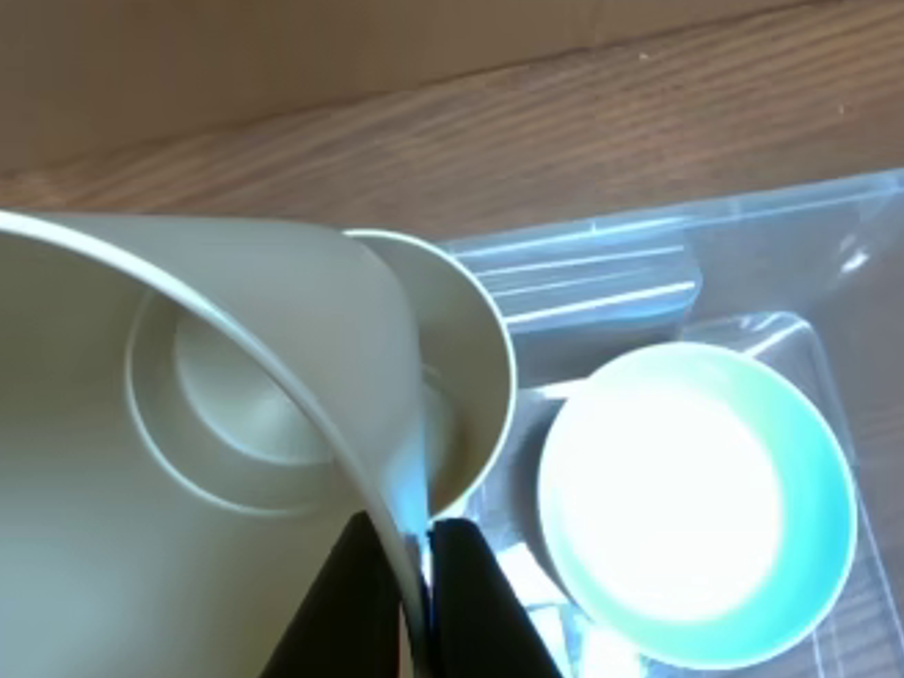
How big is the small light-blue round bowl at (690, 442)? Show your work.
True size: about 12.1 cm
Edges: (590, 615), (806, 398)
Size in the image = sqrt((806 - 590)^2 + (615 - 398)^2) = 306 px
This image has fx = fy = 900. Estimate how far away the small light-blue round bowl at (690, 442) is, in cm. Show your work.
Depth = focal length * true size / size in the image = 900 * 12.1 / 306 = 35.6 cm
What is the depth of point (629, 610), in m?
0.34
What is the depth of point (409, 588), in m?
0.08
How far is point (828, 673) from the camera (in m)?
0.38
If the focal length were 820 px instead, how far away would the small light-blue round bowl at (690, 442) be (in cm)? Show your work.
Depth = focal length * true size / size in the image = 820 * 12.1 / 306 = 32.4 cm
